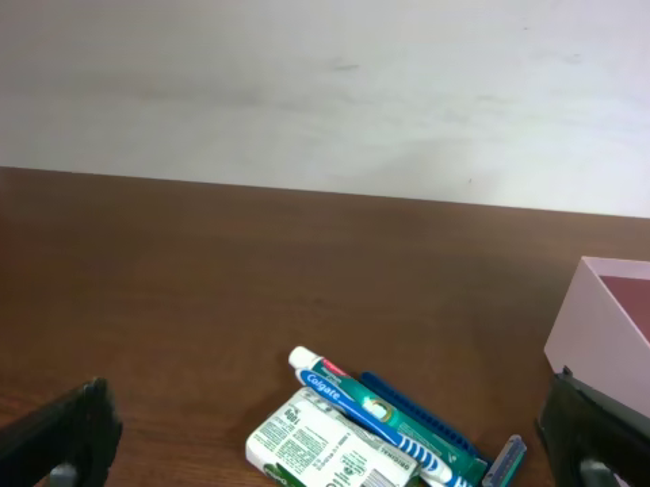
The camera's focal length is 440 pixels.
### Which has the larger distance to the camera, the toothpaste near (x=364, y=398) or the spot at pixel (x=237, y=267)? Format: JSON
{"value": "spot at pixel (x=237, y=267)"}

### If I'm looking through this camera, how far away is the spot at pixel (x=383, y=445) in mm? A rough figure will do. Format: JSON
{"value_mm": 247}

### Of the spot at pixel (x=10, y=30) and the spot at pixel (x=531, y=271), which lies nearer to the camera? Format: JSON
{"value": "spot at pixel (x=531, y=271)"}

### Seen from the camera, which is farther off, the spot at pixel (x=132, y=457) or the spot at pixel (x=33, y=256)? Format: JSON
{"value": "spot at pixel (x=33, y=256)"}

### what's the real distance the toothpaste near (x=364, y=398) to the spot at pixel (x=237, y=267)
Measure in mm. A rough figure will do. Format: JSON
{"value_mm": 218}

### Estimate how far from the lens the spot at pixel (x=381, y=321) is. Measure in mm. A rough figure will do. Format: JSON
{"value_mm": 389}

